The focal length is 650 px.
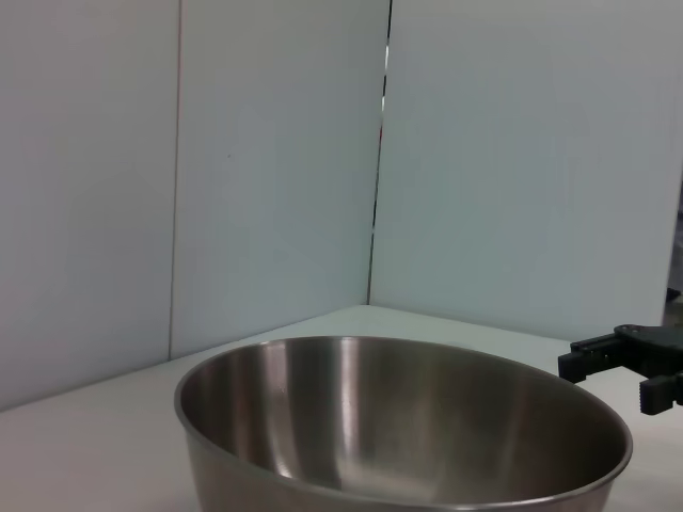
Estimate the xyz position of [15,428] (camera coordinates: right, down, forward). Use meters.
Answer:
(-0.233, 0.124, 0.479)

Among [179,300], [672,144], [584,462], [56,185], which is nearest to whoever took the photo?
[584,462]

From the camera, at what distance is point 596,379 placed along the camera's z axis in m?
0.69

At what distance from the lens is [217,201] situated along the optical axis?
69.8cm

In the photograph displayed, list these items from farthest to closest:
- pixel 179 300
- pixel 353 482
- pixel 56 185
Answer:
pixel 179 300 > pixel 56 185 > pixel 353 482

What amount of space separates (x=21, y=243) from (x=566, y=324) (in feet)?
2.20

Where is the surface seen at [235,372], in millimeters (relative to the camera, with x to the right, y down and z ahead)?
(-57, 66, 374)

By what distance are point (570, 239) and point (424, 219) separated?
209 millimetres

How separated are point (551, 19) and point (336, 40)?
0.942ft

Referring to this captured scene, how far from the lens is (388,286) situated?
3.291 ft

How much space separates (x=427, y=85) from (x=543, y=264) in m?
0.31

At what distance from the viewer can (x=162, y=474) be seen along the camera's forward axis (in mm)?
421

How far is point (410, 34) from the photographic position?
980 mm

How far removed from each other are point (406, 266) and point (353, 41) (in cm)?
33.5

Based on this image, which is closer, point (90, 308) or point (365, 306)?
point (90, 308)

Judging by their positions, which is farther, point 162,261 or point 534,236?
point 534,236

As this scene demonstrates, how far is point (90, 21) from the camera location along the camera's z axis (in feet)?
1.78

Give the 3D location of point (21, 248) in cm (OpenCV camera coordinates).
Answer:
(-24.3, -0.8, 51.1)

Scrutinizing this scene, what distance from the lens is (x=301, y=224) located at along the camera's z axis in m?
0.84

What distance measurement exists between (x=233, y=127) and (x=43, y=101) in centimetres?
23.0

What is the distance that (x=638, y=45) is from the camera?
0.82m

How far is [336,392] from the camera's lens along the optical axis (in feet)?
1.36

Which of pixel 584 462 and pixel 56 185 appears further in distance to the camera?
pixel 56 185
